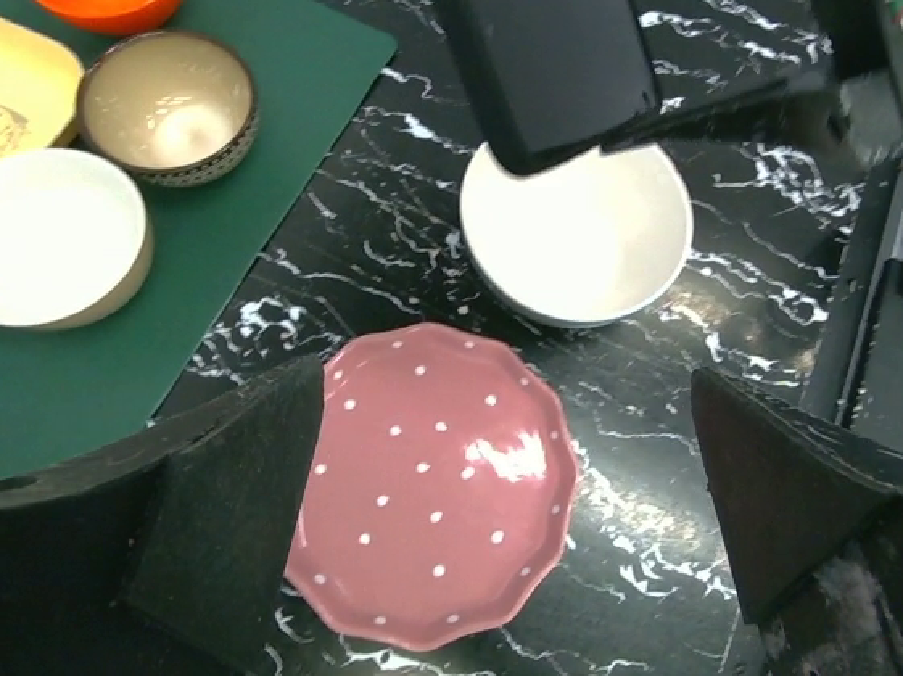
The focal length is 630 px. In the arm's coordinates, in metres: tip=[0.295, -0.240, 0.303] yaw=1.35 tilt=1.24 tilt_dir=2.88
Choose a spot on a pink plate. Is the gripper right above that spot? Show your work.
Pink plate: at (435, 522)
Going straight down, the gripper lands at: (459, 480)
Gap right in the picture ~ -0.014 m
Gap up in the picture ~ -0.026 m
Picture right, in the arm's axes = (cos(yaw), sin(yaw)) = (cos(1.35), sin(1.35)) = (0.219, 0.976)
Picture up, in the arm's axes = (-sin(yaw), cos(yaw)) = (-0.976, 0.219)
Move = gap right * picture right + gap up * picture up = -0.014 * (0.219, 0.976) + (-0.026) * (-0.976, 0.219) = (0.022, -0.019) m
New position = tip + move = (0.295, -0.240) + (0.022, -0.019) = (0.317, -0.259) m
Distance to move = sqrt(0.022**2 + (-0.019)**2) = 0.029 m
Lined up (within 0.02 m)? 0.029 >= 0.02, so no
